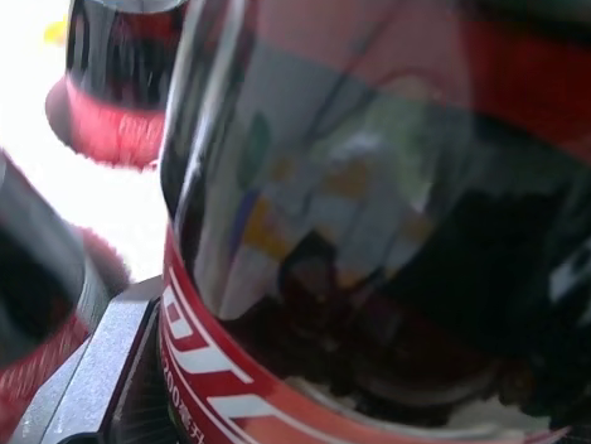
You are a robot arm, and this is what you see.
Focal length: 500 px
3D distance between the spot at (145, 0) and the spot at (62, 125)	5 centimeters
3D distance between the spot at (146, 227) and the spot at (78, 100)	4 centimeters
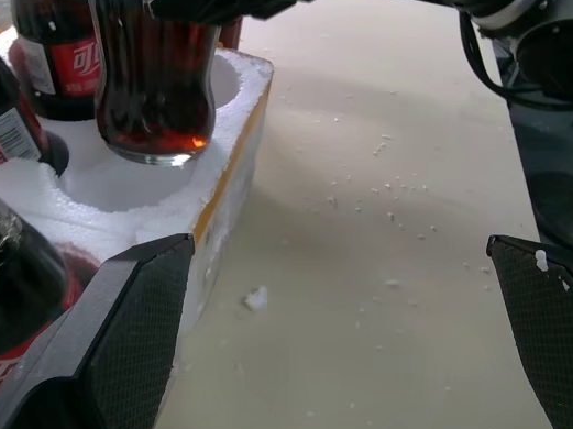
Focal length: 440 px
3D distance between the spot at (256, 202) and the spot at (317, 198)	5 centimeters
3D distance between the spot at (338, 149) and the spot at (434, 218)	10 centimeters
